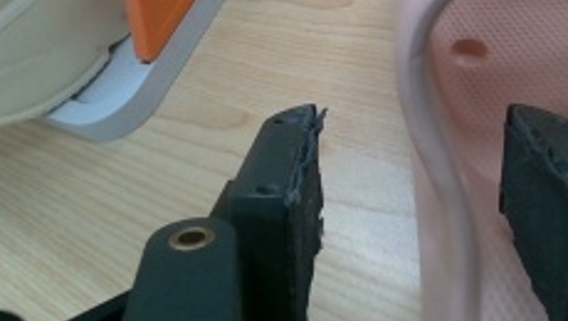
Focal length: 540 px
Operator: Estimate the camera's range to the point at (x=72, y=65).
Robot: 0.207 meters.
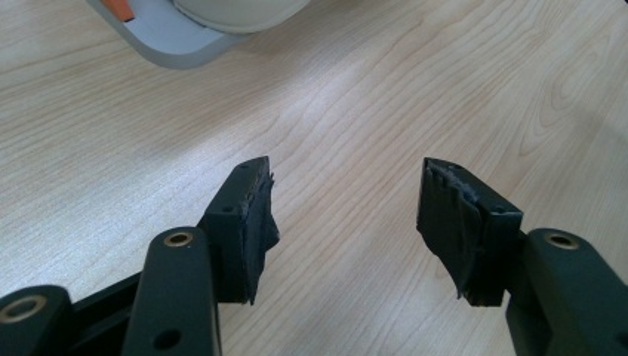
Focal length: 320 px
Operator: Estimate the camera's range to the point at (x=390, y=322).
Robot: 0.165 meters.
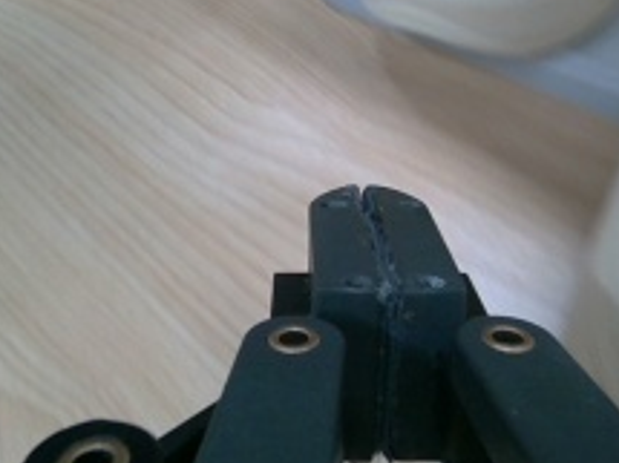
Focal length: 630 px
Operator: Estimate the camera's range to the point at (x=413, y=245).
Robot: 0.089 meters.
